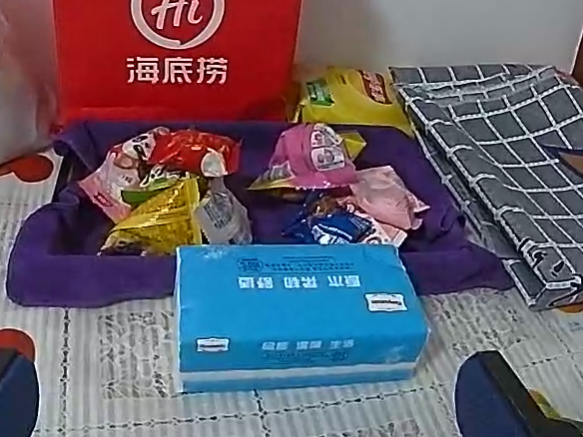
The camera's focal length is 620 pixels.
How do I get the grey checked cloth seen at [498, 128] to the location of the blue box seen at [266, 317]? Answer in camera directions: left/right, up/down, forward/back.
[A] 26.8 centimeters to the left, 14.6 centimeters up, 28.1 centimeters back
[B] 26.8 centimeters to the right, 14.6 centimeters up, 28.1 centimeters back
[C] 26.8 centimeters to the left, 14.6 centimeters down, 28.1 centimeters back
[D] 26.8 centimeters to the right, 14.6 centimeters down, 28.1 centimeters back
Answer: [C]
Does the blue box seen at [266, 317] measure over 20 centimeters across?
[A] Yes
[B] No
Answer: [B]
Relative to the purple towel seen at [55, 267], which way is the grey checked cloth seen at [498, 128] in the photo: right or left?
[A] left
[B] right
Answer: [B]
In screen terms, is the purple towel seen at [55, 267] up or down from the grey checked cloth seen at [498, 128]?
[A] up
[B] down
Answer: [B]
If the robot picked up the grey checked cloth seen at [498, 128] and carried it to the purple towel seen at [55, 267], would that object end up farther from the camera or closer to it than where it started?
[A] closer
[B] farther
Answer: [A]
